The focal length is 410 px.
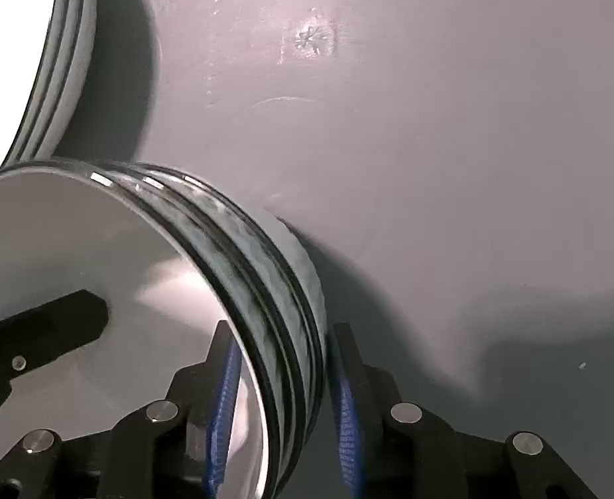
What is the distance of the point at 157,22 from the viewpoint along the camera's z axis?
0.511 feet

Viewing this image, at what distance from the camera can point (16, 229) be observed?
0.097 meters

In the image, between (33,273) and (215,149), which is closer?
(33,273)

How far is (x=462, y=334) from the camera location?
0.144 metres

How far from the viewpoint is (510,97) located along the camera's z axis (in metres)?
0.126

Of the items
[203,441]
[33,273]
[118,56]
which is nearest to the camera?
[203,441]

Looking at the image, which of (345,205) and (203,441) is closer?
(203,441)

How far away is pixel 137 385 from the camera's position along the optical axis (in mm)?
143

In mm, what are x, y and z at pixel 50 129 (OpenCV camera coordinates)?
(-114, -53, 150)

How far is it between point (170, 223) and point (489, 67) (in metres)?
0.121

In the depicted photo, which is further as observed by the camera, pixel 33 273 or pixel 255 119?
pixel 255 119

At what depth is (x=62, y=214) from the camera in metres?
0.106

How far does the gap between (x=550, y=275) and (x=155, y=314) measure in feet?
0.482

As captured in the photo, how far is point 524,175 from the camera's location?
0.130m

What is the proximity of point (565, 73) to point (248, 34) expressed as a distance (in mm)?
125

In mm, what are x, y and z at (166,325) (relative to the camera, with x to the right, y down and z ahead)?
(-52, 29, 145)

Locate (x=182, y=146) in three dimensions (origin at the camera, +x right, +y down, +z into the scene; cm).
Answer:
(-5.2, -4.3, 16.2)

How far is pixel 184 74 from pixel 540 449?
0.177 metres

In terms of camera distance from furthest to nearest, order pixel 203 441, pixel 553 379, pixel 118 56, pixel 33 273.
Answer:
pixel 118 56, pixel 553 379, pixel 33 273, pixel 203 441

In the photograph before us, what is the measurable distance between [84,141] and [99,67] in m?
0.038

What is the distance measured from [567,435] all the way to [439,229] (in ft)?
0.357

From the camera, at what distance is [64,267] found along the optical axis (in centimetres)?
12.2

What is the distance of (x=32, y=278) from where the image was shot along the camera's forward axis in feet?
0.372
